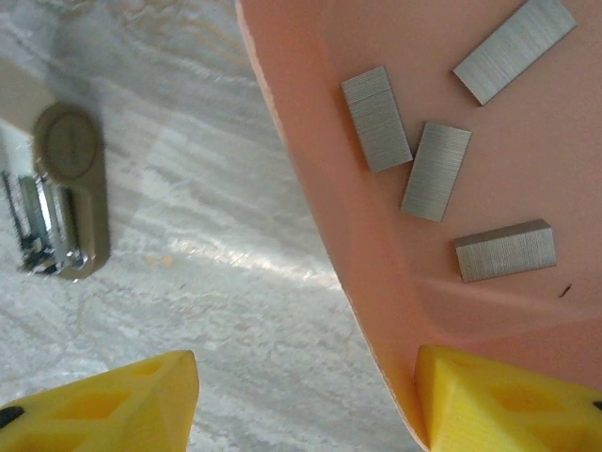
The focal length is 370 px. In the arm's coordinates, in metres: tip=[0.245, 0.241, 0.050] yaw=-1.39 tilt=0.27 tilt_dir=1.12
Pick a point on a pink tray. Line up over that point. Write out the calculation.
Pink tray: at (531, 167)
Where the gripper would land: (328, 298)
Offset right in the image ≈ 0.057 m
Offset up in the image ≈ 0.046 m
Image right, in the arm's axes = (cos(yaw), sin(yaw)) = (cos(-1.39), sin(-1.39)) = (0.180, -0.984)
Image up, in the arm's axes = (-sin(yaw), cos(yaw)) = (0.984, 0.180)
Move = offset right · image right + offset up · image up = 0.057 · (0.180, -0.984) + 0.046 · (0.984, 0.180) = (0.056, -0.048) m
Target = tip + move = (0.245, 0.241) + (0.056, -0.048) = (0.301, 0.193) m
Distance to move = √(0.056² + (-0.048)²) = 0.074 m
Lined up to begin with (within 0.02 m)? 0.074 ≥ 0.02, so no
